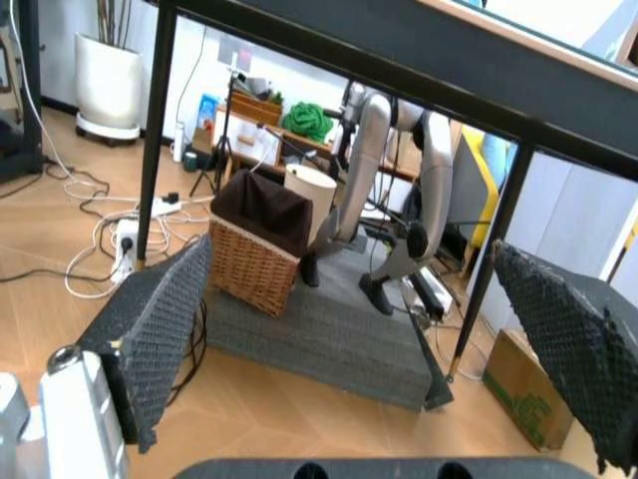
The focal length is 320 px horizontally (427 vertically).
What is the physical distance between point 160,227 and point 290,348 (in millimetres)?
917

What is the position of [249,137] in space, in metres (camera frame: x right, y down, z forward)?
(-0.487, -0.552, 2.316)

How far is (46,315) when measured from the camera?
0.959 meters

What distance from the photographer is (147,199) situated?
3.469ft

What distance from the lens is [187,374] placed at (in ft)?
3.117

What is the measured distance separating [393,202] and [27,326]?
2256 millimetres

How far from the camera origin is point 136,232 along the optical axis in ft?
3.822

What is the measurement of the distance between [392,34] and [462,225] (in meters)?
2.178

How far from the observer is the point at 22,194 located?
1.430m

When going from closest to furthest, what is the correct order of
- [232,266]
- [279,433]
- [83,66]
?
[279,433] → [232,266] → [83,66]

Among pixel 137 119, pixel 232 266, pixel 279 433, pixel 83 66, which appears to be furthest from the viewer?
pixel 137 119

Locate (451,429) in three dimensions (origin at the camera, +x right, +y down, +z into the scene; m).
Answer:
(0.459, 0.489, 1.101)

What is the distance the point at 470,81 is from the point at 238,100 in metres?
2.172

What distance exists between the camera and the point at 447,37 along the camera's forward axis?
277 mm

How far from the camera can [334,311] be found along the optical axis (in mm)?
1226

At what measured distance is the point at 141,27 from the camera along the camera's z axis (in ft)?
7.915

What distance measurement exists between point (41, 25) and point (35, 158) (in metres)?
1.363

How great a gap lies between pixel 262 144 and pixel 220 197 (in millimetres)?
1343

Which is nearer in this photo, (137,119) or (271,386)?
(271,386)

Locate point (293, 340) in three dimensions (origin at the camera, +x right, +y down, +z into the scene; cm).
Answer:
(-7.8, 24.7, 105.4)

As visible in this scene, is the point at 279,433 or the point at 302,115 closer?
the point at 279,433

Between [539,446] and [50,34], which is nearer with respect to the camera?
[539,446]

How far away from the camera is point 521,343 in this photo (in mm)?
1271
